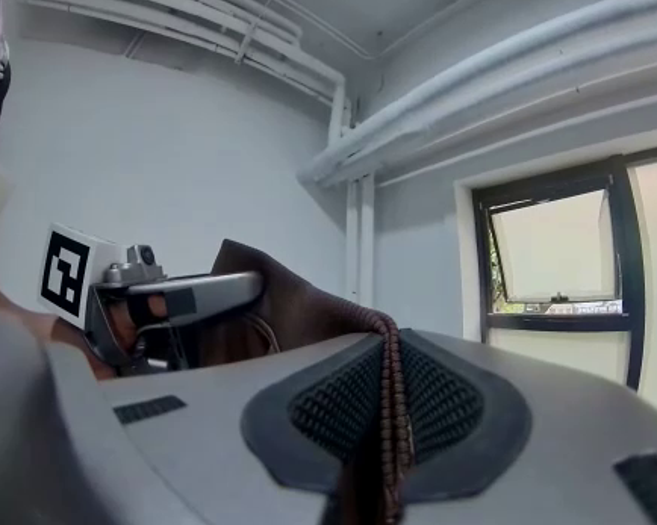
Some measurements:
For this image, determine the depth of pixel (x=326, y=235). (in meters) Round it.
about 2.0 metres
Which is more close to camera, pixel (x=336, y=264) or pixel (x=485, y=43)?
pixel (x=485, y=43)
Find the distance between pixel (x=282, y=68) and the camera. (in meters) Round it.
about 1.4 metres
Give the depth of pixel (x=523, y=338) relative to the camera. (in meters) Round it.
about 1.1 metres
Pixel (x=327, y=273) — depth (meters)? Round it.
about 2.0 metres
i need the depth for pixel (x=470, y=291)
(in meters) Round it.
about 1.2 metres
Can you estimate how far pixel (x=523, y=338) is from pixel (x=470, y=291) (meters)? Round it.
about 0.5 metres
